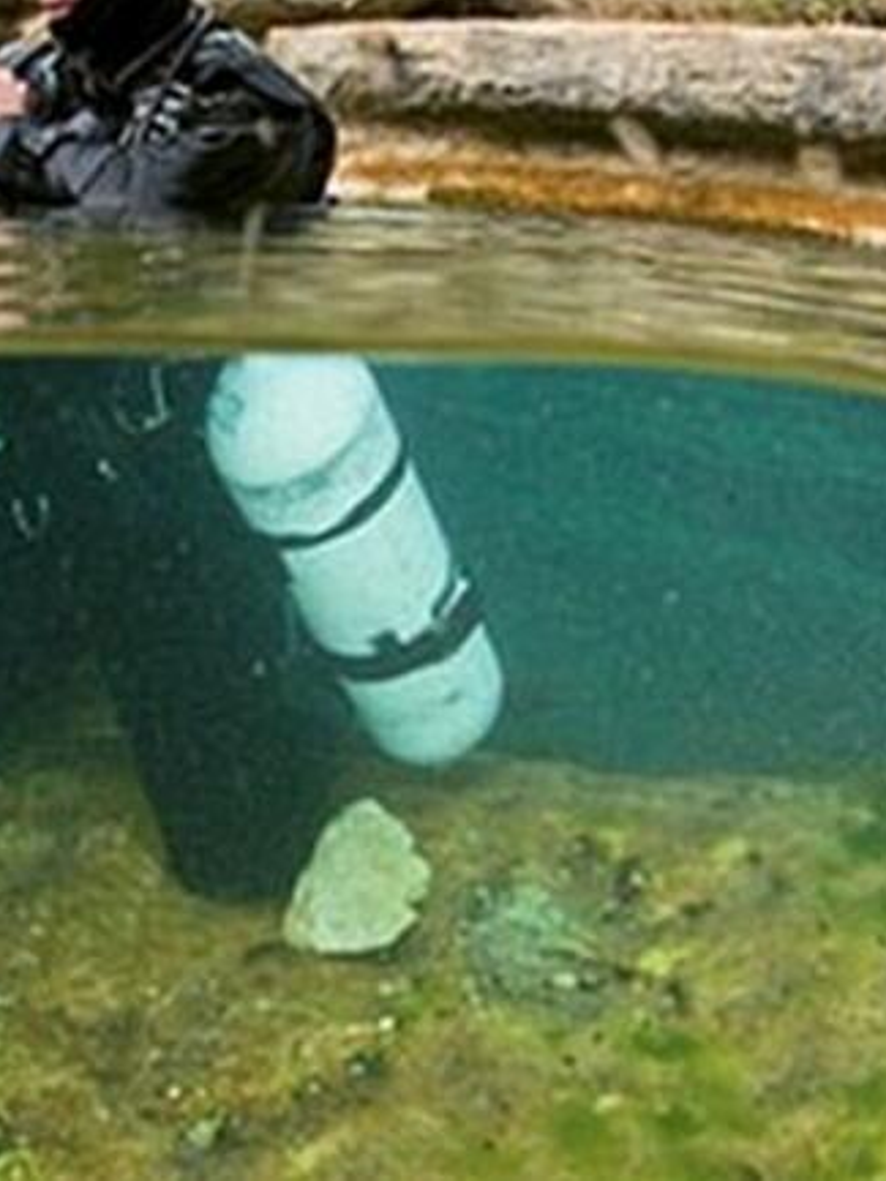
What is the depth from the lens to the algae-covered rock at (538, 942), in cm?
338.7
